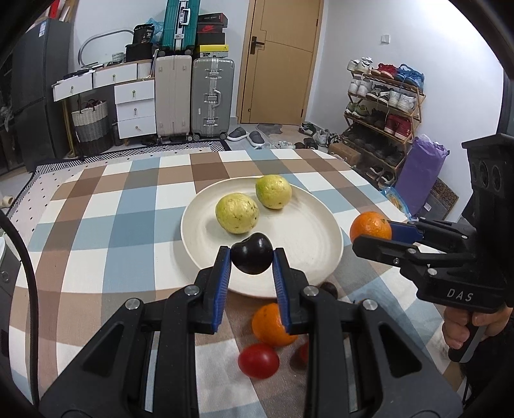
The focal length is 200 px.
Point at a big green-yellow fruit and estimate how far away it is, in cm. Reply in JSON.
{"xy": [236, 211], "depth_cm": 24.6}
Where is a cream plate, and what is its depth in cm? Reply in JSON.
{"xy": [309, 234], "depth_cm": 28.8}
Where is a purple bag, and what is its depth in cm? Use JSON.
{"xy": [409, 180], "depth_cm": 119.5}
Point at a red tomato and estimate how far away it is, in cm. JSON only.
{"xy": [259, 362], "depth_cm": 12.3}
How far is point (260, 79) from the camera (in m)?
2.05
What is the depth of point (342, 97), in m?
1.92
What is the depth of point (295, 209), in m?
0.33
